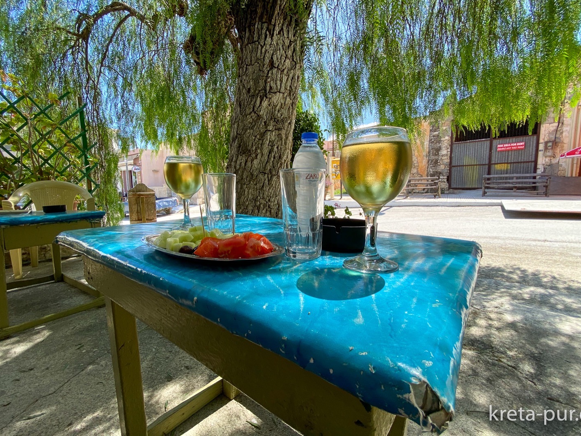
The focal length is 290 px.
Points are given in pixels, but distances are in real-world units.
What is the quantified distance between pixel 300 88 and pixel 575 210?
22.4 ft

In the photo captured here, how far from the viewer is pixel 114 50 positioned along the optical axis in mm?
2685

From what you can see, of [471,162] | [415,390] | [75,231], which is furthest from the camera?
[471,162]

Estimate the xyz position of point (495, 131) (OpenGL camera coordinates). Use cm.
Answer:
(128, 54, -183)

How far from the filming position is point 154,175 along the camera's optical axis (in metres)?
21.3

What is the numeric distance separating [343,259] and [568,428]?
1234 mm

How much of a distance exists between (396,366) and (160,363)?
1.59m

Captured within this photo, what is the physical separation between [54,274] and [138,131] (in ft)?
5.08

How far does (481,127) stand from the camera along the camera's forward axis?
2.07m

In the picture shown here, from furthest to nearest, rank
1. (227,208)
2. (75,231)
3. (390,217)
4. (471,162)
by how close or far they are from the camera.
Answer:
(471,162), (390,217), (75,231), (227,208)

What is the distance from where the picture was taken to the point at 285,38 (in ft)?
6.39

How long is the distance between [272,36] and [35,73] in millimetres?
2107

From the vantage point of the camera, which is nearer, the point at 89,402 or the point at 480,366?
the point at 89,402

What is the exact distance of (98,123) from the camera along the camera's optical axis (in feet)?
9.47

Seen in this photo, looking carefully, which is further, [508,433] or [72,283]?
[72,283]

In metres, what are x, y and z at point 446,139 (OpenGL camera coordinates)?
(7.47, 3.77, -14.04)

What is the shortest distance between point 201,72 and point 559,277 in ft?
12.4

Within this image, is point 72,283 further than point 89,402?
Yes

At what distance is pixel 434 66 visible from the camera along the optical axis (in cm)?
172

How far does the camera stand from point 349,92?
1.90 meters

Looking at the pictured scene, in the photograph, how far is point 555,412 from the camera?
1.14 m

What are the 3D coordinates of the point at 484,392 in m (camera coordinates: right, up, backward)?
(0.84, -0.75, -1.26)

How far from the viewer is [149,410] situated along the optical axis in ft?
3.83
